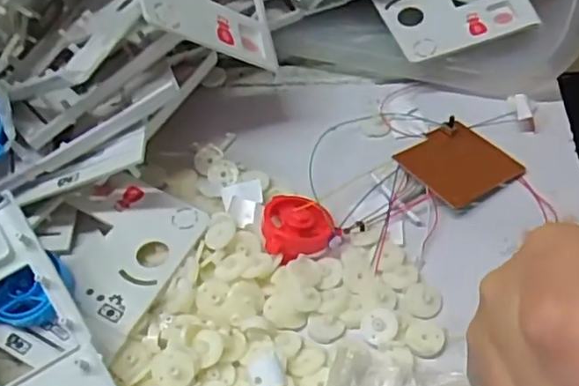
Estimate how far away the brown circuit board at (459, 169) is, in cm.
44.7
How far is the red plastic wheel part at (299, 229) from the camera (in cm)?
41.2
